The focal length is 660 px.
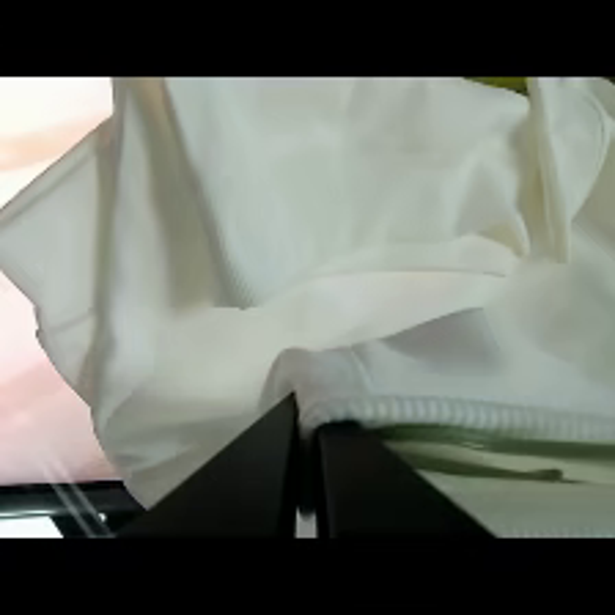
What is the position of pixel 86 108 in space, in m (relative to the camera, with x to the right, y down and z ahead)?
(-0.078, -0.081, 0.256)

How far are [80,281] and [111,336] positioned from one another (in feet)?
0.078

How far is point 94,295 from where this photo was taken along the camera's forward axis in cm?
24.7

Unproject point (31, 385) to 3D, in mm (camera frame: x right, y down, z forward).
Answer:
(-107, 29, 277)

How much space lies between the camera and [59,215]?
232mm

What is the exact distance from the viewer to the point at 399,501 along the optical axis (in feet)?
0.399

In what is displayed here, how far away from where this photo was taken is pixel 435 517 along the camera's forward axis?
11.6cm

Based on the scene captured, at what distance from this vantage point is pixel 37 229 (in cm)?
22.9

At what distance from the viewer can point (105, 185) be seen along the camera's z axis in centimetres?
23.8

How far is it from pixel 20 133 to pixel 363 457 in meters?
0.188

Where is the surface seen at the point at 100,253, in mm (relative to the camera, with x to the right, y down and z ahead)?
(-69, -24, 244)

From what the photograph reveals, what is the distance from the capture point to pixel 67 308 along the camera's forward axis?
0.242m

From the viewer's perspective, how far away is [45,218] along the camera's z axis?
9.04 inches

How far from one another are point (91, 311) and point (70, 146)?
6.6 centimetres

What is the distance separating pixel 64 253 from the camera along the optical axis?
0.777 feet
